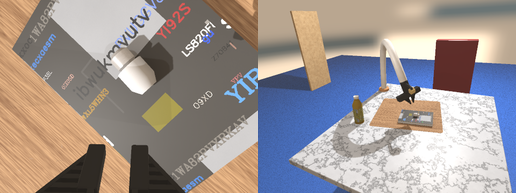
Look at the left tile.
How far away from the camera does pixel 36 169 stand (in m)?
0.28

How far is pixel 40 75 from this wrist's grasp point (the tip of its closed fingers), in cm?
13.7

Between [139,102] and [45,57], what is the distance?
93mm

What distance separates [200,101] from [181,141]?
0.04 metres

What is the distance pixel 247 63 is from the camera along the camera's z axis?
0.17 meters

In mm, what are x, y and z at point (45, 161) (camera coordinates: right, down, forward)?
(-91, 72, 271)

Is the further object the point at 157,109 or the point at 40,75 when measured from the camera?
the point at 40,75

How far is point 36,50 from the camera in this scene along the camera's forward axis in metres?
0.22

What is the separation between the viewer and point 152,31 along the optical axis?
0.18 m

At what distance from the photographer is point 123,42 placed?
0.19m

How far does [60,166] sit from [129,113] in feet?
0.37

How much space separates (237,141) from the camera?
7.18 inches

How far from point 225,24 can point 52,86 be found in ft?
0.50

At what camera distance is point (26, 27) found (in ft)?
0.71

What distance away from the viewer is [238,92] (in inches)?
6.82

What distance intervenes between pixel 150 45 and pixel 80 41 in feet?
0.20

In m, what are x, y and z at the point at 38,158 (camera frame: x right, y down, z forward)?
(-0.099, 0.068, 0.273)

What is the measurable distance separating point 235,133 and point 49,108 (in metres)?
0.18

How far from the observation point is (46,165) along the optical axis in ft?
0.89

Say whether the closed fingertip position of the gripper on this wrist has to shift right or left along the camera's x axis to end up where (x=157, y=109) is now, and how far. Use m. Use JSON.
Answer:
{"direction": "right", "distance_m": 0.028}

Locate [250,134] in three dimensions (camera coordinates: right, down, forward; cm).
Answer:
(9.1, 2.8, 17.8)
